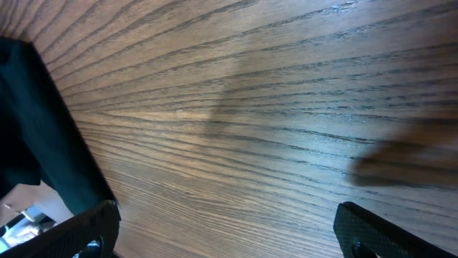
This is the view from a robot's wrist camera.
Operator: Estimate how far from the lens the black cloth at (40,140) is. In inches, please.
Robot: Estimated at 9.3 in.
